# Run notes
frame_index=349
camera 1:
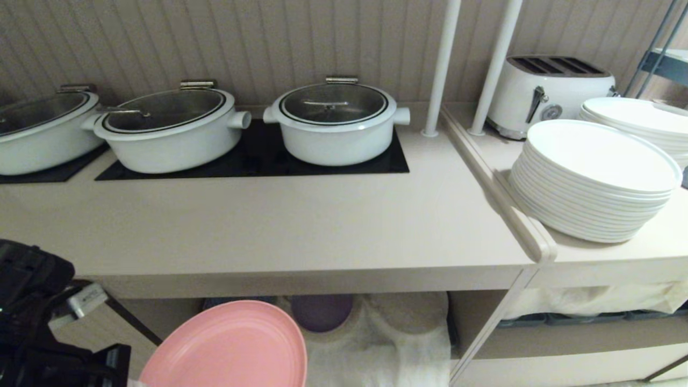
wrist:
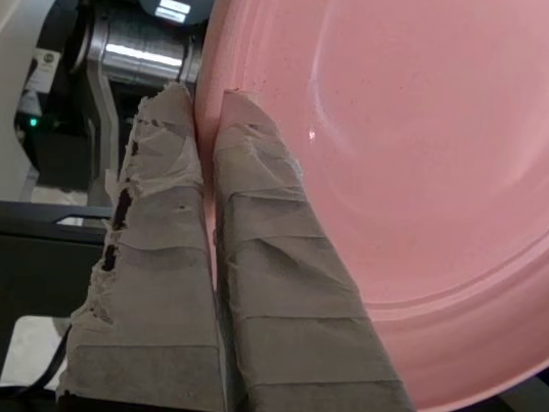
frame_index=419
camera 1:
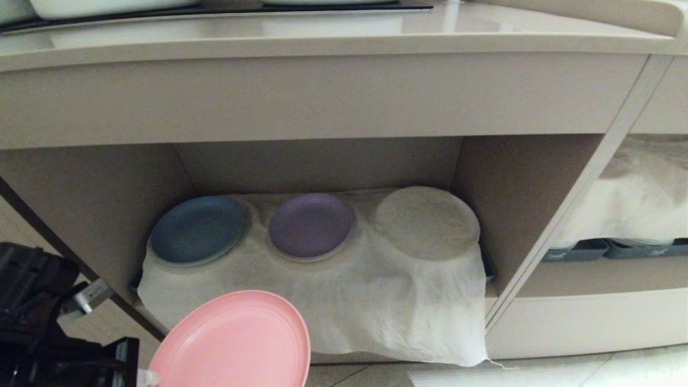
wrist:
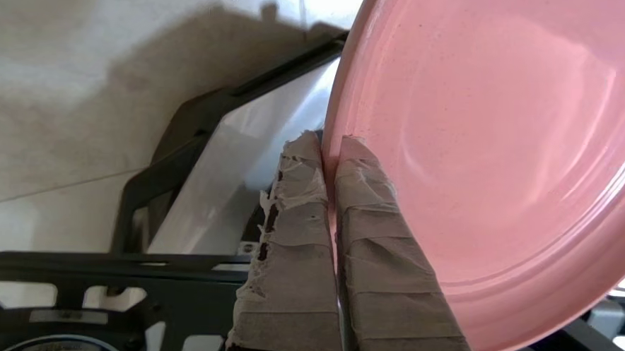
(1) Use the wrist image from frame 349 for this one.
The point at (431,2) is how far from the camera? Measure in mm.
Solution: 155mm
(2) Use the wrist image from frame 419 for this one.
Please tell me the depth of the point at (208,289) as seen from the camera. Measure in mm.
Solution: 282mm
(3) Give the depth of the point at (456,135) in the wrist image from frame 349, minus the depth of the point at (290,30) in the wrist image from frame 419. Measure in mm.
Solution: -500mm
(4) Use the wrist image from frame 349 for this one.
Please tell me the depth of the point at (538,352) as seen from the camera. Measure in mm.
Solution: 199mm
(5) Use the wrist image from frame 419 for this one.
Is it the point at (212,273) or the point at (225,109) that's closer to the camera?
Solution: the point at (212,273)
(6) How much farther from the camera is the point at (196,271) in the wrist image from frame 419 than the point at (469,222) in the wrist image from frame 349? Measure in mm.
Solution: 91mm
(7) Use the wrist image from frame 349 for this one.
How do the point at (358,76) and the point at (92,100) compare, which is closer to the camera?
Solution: the point at (358,76)
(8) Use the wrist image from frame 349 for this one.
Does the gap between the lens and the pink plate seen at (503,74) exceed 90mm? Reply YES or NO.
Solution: YES
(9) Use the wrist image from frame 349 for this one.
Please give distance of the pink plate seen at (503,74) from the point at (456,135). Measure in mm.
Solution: 18mm
